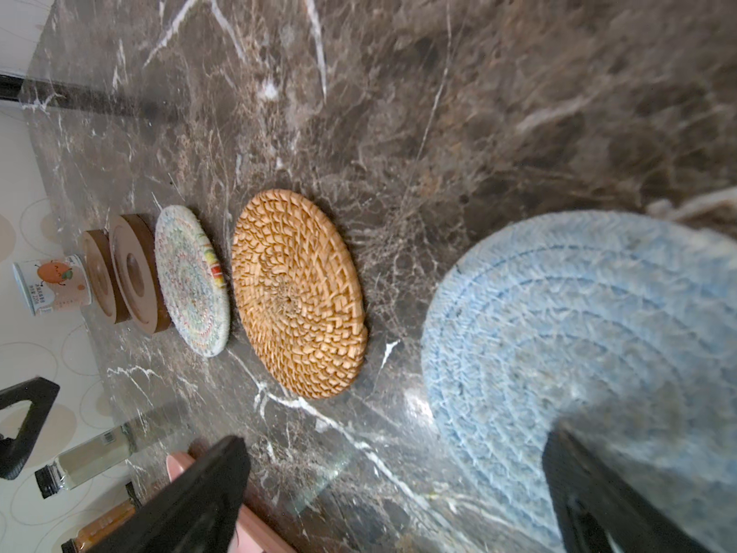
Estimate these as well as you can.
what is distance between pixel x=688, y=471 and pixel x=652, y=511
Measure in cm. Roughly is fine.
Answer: 2 centimetres.
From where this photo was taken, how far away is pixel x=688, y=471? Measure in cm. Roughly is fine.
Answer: 7 centimetres.
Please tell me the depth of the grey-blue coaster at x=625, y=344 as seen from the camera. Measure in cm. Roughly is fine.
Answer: 7 centimetres.
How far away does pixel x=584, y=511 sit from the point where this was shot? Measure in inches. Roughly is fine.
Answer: 3 inches.
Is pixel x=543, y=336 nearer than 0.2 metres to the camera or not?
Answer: Yes.
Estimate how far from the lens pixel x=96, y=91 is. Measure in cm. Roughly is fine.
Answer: 30 centimetres.
